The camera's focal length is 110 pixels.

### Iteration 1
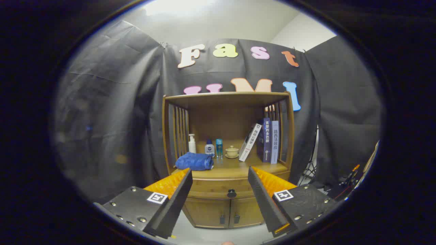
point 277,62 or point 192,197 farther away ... point 277,62
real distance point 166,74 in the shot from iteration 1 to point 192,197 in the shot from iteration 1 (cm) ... 120

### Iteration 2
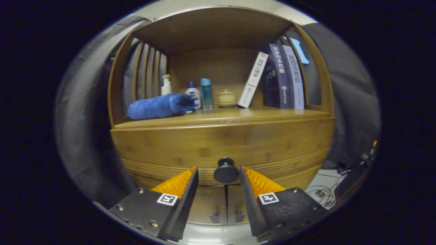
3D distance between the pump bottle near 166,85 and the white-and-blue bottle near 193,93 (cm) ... 14
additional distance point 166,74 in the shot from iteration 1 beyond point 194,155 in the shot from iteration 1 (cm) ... 28

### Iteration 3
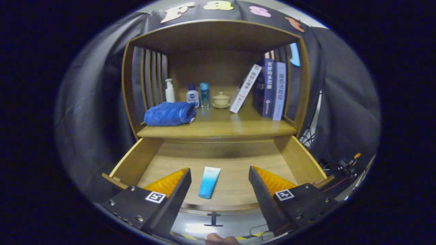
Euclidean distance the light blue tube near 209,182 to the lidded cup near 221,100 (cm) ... 39
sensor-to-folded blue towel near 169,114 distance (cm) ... 33
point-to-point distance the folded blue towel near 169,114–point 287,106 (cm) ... 42
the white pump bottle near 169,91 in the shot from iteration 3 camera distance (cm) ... 46
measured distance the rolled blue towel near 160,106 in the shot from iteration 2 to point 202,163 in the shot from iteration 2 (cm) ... 18
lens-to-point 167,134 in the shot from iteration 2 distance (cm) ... 17
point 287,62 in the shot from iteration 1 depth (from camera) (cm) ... 86
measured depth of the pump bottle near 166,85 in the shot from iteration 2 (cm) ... 43
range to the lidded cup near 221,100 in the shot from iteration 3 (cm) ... 50
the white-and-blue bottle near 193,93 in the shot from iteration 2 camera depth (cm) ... 46
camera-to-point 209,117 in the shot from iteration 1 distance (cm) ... 87
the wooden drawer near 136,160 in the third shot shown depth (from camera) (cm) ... 25
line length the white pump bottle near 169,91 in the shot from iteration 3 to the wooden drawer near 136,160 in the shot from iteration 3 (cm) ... 37
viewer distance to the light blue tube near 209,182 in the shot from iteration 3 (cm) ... 26
